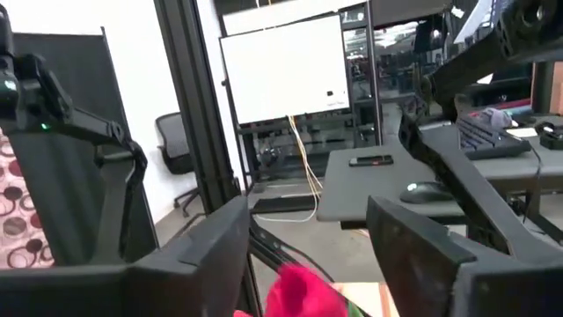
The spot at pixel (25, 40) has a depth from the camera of 156.5 cm.
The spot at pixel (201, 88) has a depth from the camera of 31.8 cm.
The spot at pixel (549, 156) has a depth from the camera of 64.6 cm.
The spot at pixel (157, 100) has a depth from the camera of 286.8 cm.
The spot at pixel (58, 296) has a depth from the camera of 3.5 cm.
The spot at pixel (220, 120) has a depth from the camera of 33.0 cm.
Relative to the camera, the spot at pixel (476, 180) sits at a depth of 38.6 cm.
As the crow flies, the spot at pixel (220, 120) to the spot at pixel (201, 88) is 4.1 cm.
